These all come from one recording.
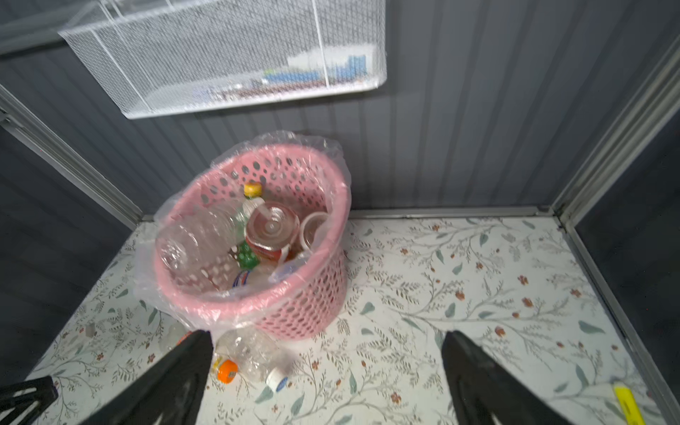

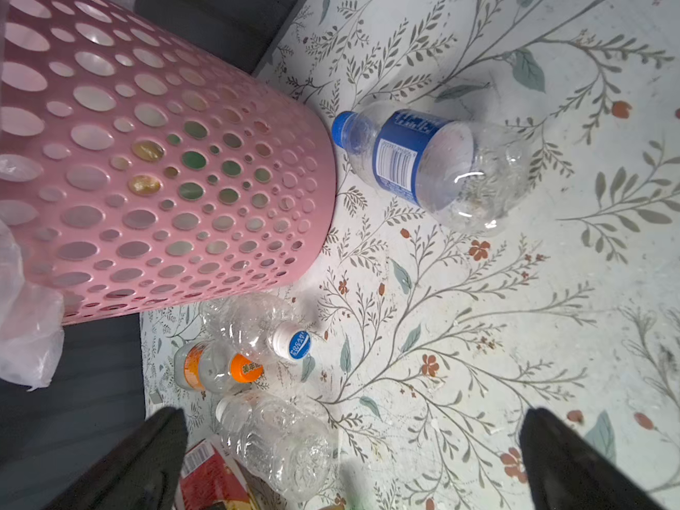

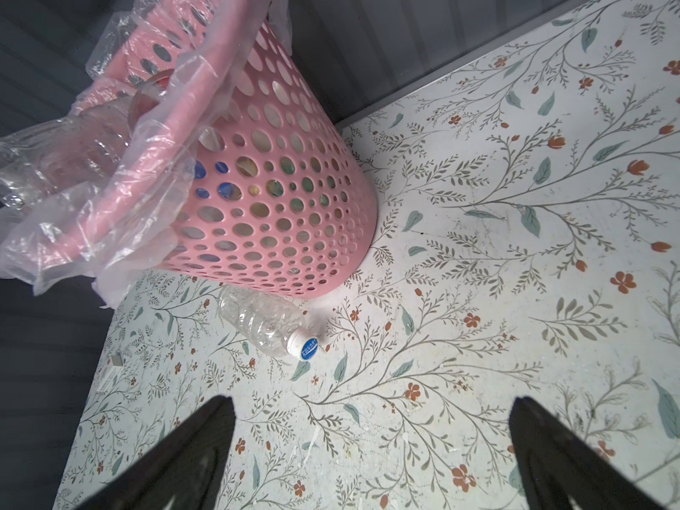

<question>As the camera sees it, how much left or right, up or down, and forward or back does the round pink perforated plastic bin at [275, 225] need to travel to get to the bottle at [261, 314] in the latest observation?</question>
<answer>5.2 cm to the left, 9.2 cm down, 10.2 cm forward</answer>
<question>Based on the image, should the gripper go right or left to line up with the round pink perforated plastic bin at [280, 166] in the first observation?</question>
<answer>Left</answer>
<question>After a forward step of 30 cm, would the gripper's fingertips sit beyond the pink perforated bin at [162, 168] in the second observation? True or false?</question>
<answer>True</answer>
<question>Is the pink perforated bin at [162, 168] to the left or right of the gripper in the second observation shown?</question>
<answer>Left</answer>
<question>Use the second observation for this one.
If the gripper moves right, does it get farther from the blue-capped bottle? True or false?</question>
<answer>False</answer>
